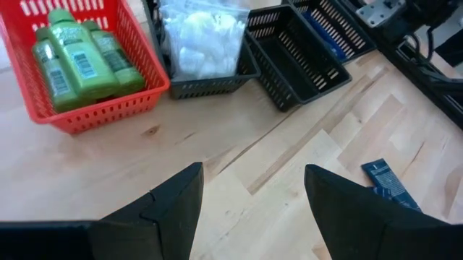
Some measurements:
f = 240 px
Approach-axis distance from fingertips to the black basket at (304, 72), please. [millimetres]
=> About 291 mm, forward only.
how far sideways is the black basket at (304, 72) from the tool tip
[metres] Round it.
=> Roughly 0.10 m right for the black basket at (304, 72).
